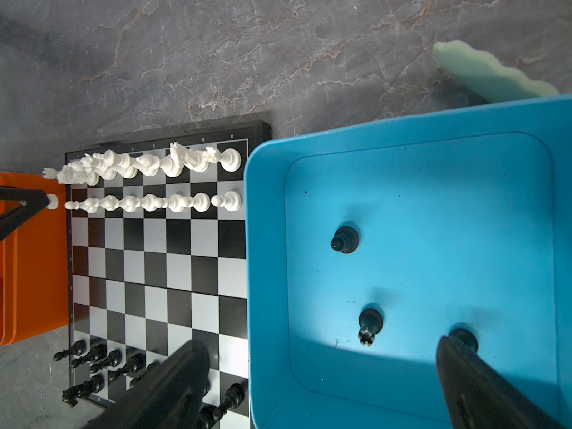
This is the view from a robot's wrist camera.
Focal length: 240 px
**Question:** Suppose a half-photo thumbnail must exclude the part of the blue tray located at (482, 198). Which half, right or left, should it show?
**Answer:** left

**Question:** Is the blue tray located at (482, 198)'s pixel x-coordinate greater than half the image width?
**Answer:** yes

